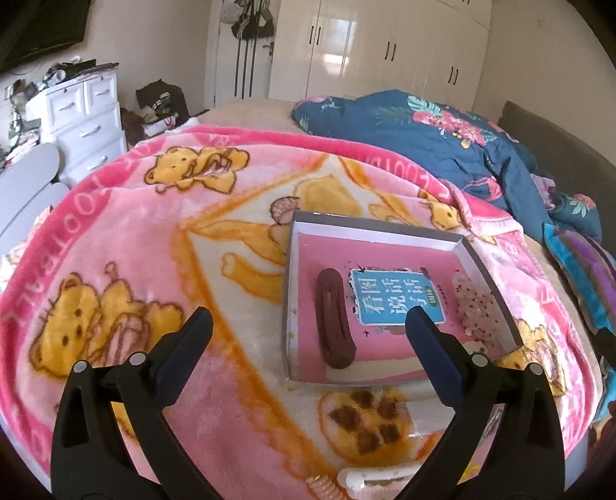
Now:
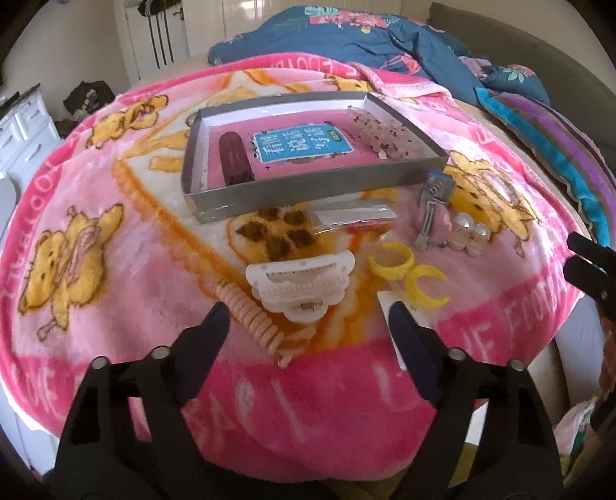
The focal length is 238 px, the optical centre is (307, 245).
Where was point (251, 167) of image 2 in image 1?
[350, 328]
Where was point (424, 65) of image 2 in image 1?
[505, 193]
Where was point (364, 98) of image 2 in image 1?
[458, 242]
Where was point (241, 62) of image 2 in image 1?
[336, 143]
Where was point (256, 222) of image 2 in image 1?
[350, 408]
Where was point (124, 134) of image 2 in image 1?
[192, 187]
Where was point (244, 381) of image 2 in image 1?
out of view
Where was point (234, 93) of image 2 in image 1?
[325, 184]
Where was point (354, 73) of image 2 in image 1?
[447, 196]
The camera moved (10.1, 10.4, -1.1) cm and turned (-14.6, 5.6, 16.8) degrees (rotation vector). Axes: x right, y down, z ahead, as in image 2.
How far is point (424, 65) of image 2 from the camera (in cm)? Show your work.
Same point in image 1: (505, 193)
Lens distortion: too large to triangulate
Depth: about 50.0 cm
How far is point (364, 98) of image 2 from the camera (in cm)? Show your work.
Same point in image 1: (458, 242)
Lens distortion: too large to triangulate
Depth: about 37.5 cm
